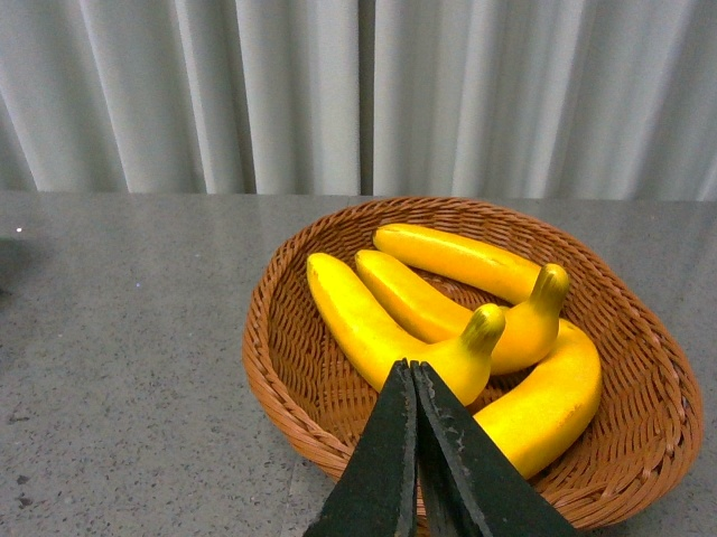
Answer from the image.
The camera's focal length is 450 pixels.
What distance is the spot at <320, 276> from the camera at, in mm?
about 352 millimetres
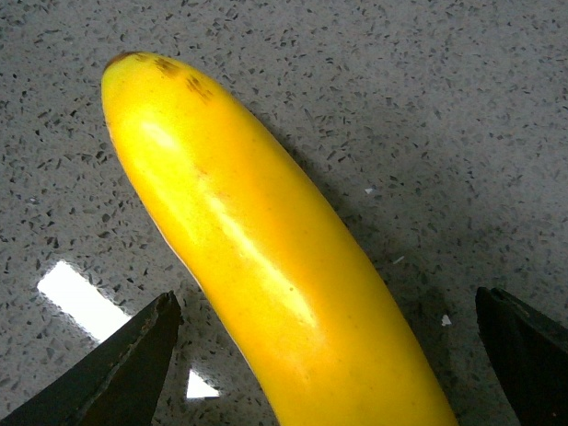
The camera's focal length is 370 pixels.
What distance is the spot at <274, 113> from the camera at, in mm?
about 130 millimetres
